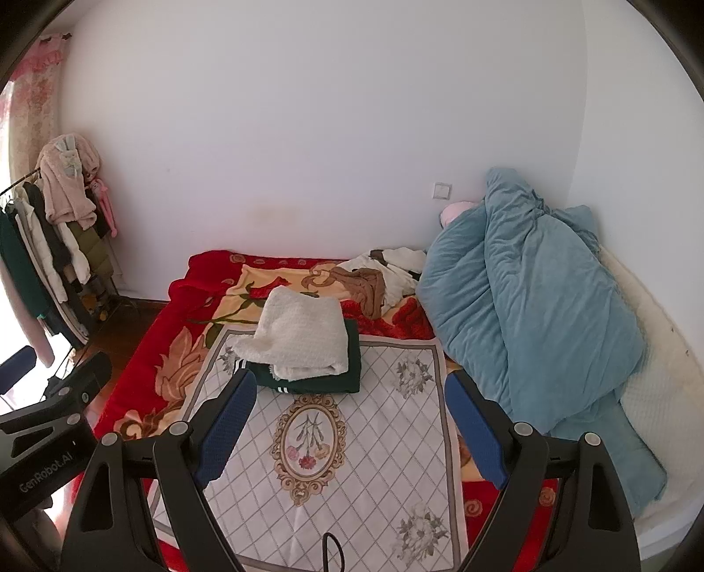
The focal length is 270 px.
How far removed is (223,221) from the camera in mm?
1209

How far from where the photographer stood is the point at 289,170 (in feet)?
3.40

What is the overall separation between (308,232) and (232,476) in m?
1.02

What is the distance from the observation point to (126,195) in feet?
3.68

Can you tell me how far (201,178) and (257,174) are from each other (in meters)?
0.30

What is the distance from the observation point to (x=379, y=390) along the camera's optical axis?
73.3 centimetres

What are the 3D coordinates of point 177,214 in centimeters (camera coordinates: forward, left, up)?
(120.0, 88.0, 43.3)

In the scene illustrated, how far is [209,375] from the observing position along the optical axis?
2.450 feet

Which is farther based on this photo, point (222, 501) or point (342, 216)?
point (342, 216)

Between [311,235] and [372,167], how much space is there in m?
0.41

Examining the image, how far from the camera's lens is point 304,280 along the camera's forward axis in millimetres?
1160

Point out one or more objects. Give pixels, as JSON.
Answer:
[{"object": "patterned blanket", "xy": [365, 462]}, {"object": "bed", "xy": [145, 352]}, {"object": "blue quilt", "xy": [528, 308]}, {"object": "white fleece garment", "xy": [304, 337]}, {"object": "dark green garment", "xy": [317, 381]}]

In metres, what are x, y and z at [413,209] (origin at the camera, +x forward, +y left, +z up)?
(1.089, -0.305, 0.367)

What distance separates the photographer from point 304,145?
0.97 meters

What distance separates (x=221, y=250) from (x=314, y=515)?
1280 mm

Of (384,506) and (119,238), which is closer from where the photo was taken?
(384,506)

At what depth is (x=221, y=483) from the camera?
0.47 m

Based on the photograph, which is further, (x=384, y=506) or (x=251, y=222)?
(x=251, y=222)
